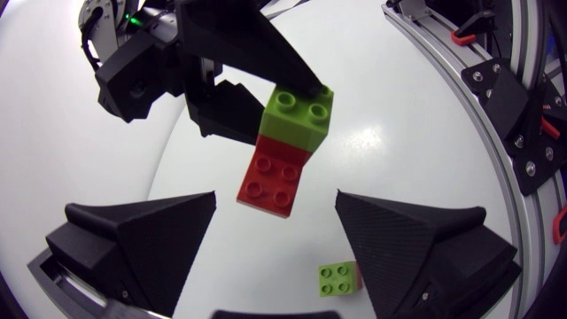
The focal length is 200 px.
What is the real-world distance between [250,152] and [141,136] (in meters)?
0.577

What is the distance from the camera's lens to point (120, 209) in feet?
0.166

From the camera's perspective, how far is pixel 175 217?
0.070 m

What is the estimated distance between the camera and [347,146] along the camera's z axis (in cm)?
25.2

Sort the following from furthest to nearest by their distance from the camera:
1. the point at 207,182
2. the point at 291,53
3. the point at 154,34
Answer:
the point at 207,182, the point at 154,34, the point at 291,53

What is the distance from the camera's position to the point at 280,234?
0.243 m

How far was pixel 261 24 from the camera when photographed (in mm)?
90

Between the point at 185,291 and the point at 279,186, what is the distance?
0.349m

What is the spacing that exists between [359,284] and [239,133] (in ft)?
0.571

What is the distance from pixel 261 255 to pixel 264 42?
0.819ft

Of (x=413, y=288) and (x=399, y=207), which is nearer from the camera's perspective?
(x=413, y=288)

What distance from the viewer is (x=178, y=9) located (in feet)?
0.250

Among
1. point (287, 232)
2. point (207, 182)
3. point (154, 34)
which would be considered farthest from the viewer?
point (207, 182)

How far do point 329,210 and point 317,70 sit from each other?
0.278m

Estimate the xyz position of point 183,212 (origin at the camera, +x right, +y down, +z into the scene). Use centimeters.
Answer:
(-3.8, 2.9, 7.6)

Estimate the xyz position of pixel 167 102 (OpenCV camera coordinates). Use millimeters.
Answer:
(-498, -196, 838)

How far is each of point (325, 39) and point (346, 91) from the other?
0.213 m

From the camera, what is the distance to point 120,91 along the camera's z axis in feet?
0.328

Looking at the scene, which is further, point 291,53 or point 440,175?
point 440,175

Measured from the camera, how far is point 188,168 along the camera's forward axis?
504 mm

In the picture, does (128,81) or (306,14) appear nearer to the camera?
(128,81)

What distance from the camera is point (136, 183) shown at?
608 mm

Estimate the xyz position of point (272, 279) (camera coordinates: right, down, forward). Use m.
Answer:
(-0.002, 0.170, 0.212)
